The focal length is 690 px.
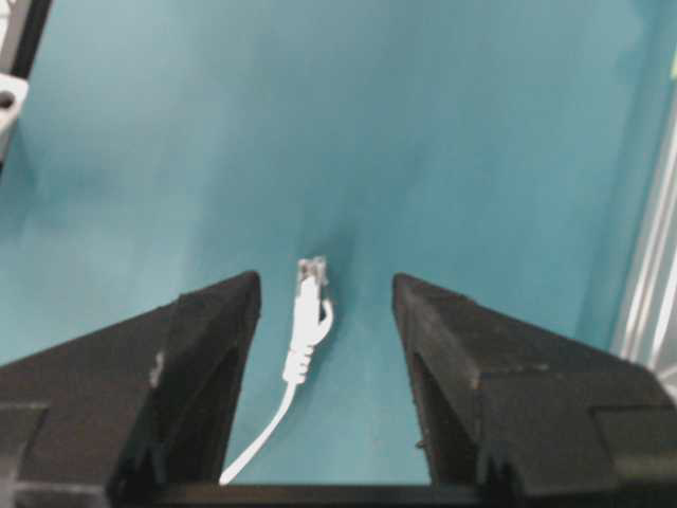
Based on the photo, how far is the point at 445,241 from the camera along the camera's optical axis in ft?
0.74

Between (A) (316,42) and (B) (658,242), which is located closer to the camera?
(B) (658,242)

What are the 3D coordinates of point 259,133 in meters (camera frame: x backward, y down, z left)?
(-0.227, -0.043, 0.025)

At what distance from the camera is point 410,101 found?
0.23 meters

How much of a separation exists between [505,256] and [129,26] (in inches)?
5.71

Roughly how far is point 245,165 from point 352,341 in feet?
0.22

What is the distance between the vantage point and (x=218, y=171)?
226 millimetres

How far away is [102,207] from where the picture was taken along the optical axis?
0.736ft

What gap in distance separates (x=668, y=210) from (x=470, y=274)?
6.1 centimetres

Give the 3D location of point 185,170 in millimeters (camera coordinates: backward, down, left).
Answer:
(-226, -30, 49)

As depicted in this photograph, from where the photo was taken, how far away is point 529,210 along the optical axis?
8.89 inches

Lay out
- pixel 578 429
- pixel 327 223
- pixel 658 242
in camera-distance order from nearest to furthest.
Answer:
pixel 578 429
pixel 658 242
pixel 327 223

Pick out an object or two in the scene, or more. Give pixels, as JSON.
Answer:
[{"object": "cable", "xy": [303, 340]}]

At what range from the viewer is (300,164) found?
8.93 inches

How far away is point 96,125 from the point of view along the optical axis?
0.740ft

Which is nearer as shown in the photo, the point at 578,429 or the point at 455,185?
the point at 578,429

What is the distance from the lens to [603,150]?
22.6 centimetres

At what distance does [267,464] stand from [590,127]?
0.503 ft
